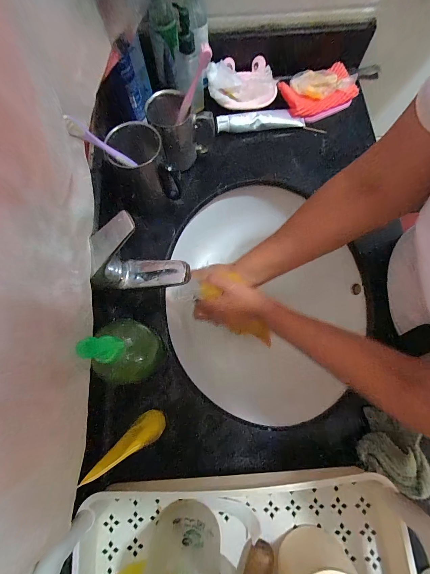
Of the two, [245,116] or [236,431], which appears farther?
[245,116]

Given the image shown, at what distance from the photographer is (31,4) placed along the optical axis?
28.4 centimetres

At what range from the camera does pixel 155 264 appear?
34.4 cm

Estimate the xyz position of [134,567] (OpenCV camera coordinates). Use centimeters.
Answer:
(-9.4, 32.7, 29.3)

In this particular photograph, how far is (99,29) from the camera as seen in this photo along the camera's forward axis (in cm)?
31.9

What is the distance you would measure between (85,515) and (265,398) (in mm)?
296

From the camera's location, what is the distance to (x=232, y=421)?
37.4cm

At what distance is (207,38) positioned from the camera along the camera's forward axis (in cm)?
45.4

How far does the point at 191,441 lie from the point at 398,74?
0.871m

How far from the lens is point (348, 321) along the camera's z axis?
468 millimetres

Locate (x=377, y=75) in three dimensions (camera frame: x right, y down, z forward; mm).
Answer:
(365, -475, 563)

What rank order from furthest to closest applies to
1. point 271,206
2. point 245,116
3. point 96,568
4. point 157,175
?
point 271,206 → point 245,116 → point 157,175 → point 96,568

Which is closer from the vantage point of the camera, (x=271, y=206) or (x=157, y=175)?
(x=157, y=175)

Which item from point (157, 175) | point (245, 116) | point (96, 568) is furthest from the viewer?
point (245, 116)

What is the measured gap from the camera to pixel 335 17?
0.480m

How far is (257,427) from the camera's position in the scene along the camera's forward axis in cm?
37.2

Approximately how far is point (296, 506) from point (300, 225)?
1.179 feet

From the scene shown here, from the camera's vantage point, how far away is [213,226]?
58.4 cm

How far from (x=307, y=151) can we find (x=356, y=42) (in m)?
0.243

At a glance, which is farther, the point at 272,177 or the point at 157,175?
the point at 272,177

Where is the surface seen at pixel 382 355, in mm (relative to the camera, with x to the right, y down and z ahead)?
(216, 88, 322)

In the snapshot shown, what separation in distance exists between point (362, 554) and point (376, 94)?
0.873 metres

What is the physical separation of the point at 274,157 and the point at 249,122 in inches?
3.33
